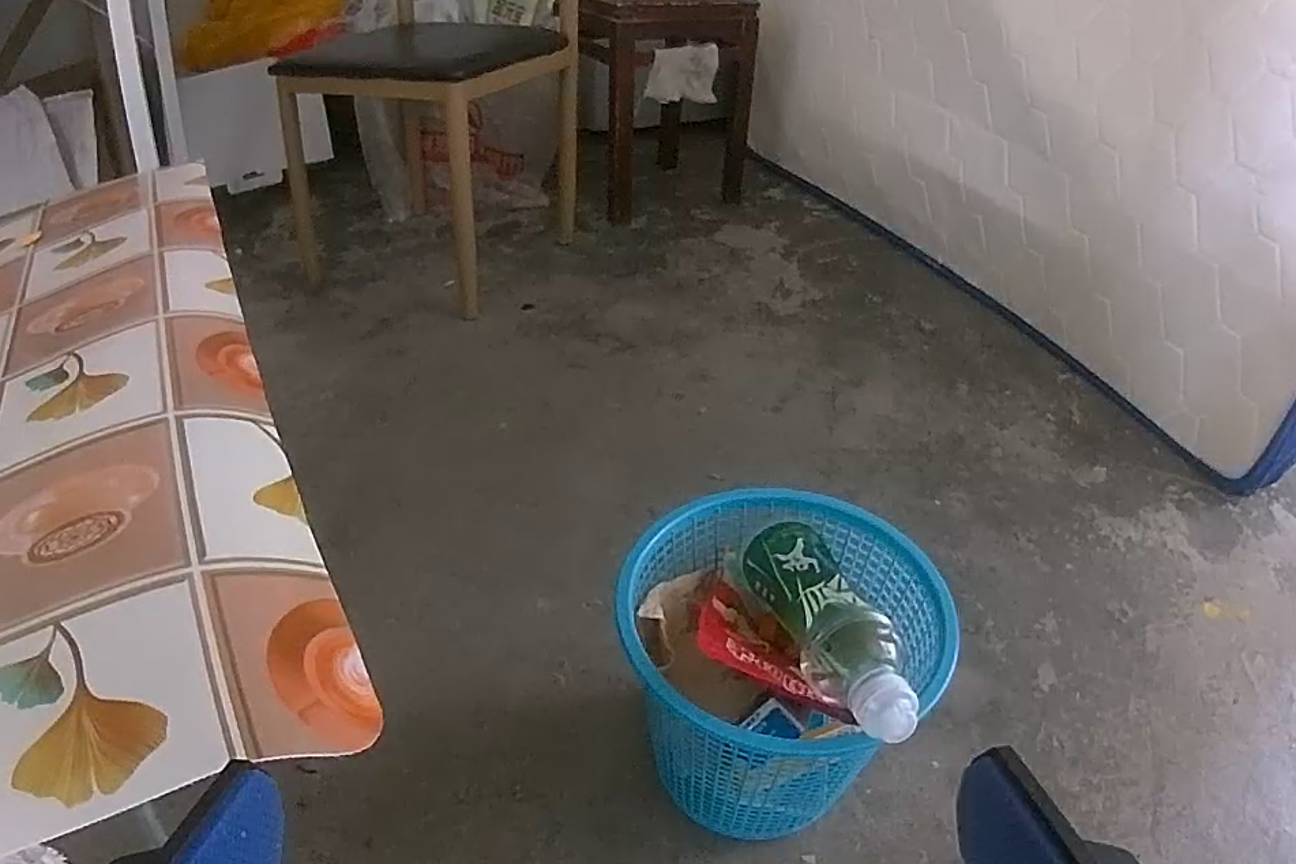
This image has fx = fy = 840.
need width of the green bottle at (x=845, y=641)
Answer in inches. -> 2.2 in.
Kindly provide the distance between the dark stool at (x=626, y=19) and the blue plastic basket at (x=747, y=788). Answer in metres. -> 1.308 m.
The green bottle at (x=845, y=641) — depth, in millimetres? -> 522 mm.
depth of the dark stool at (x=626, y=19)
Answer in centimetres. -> 129.8 cm.
